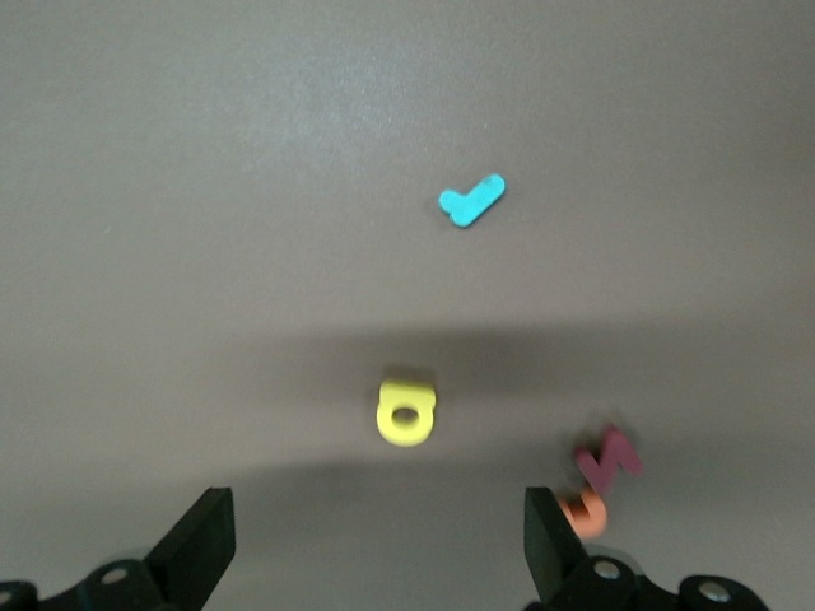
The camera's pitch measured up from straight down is 9 deg.
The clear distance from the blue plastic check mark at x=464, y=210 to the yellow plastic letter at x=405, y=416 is 6.8 cm.
